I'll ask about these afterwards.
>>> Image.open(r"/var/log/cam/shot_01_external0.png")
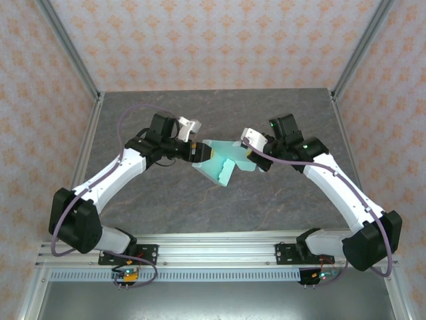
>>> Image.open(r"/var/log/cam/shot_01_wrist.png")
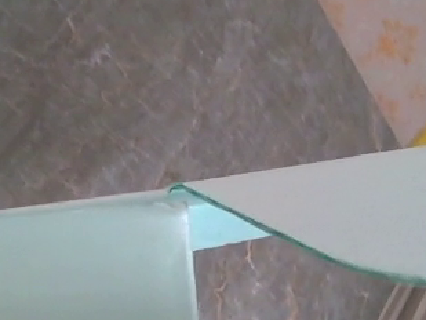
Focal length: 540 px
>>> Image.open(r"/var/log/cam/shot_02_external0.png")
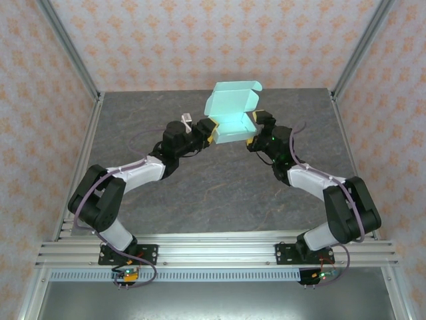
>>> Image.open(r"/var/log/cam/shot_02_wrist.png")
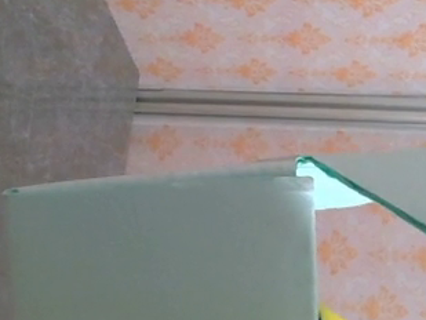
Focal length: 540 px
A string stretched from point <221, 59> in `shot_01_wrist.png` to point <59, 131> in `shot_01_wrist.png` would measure 19.4cm.
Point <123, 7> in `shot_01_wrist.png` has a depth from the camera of 43.3cm.
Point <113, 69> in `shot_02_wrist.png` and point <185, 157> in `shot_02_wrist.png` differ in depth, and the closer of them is point <113, 69> in `shot_02_wrist.png`.
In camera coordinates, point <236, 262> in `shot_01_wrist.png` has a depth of 41.4cm.
